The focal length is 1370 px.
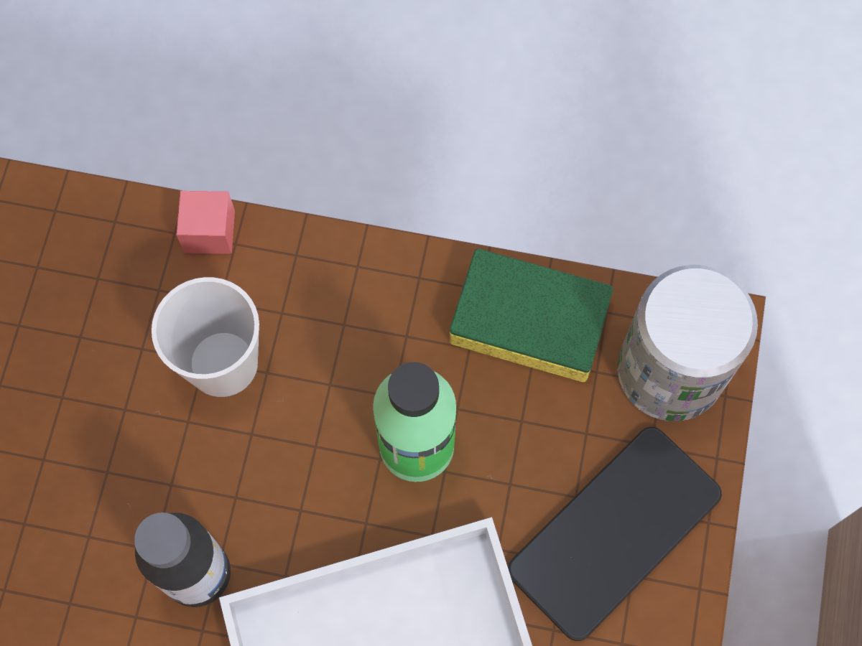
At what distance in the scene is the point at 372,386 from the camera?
3.091ft

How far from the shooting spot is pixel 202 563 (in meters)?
0.812

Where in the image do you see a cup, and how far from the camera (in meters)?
(208, 335), 0.949 meters

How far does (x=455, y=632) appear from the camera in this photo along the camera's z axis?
0.884 meters

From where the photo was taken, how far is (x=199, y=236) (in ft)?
3.103

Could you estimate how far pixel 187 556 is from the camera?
0.798 metres

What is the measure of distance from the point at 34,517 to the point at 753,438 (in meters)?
0.978

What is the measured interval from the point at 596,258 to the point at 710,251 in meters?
0.144

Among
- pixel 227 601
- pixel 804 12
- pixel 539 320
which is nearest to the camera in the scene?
pixel 227 601

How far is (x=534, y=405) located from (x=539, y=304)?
0.070m

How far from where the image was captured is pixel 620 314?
95.9cm

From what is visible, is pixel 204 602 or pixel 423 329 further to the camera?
pixel 423 329

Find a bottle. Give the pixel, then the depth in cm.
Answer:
(415, 422), 81.2 cm

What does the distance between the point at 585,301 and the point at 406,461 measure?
0.171 metres

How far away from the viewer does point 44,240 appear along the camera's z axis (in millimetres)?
979

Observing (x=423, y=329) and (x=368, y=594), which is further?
(x=423, y=329)

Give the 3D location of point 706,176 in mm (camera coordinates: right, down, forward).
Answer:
(354, -188, 1756)

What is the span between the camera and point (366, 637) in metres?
0.883

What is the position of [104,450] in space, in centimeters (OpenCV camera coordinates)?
(-22.2, 8.7, 92.8)
